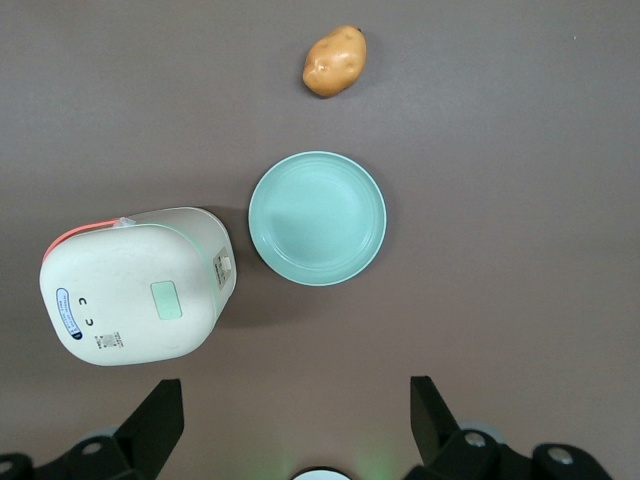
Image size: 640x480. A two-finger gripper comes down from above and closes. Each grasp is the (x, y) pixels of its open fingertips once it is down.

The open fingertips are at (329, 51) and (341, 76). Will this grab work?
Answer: No

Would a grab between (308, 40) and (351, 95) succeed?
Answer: Yes

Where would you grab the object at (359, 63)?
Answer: [[317, 33], [353, 93]]

